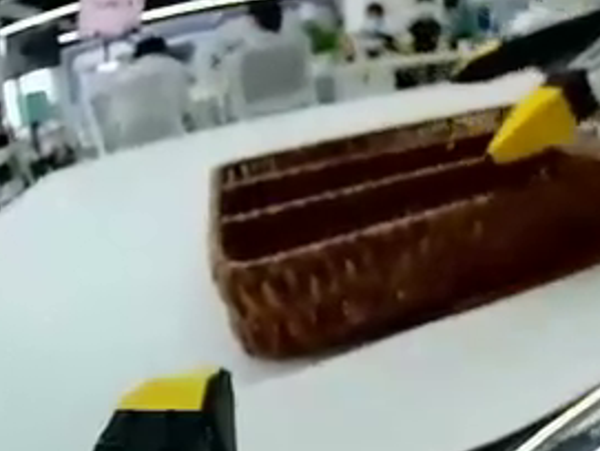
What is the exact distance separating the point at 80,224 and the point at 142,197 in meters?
0.097

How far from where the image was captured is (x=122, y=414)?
9.4cm

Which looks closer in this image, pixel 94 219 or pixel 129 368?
pixel 129 368

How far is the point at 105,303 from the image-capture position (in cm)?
33.1

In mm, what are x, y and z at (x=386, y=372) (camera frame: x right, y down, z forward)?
(35, 66, 201)

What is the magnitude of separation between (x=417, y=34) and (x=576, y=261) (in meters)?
3.685

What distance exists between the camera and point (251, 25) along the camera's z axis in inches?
93.34

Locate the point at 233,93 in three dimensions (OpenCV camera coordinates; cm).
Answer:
(-39.3, -69.3, 250.7)

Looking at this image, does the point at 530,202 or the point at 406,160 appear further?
the point at 406,160

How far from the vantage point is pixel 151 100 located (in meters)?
2.127

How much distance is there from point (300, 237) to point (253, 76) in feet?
7.510

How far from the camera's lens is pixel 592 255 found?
0.238m

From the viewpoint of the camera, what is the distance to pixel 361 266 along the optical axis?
22.1 cm

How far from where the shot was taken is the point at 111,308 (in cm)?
32.3

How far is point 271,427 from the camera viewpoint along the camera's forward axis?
7.30 inches

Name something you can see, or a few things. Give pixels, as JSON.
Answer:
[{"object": "table", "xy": [58, 295]}]

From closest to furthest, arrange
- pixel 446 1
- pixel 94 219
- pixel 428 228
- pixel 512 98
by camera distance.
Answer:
pixel 428 228 → pixel 94 219 → pixel 512 98 → pixel 446 1

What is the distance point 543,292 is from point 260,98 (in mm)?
2401
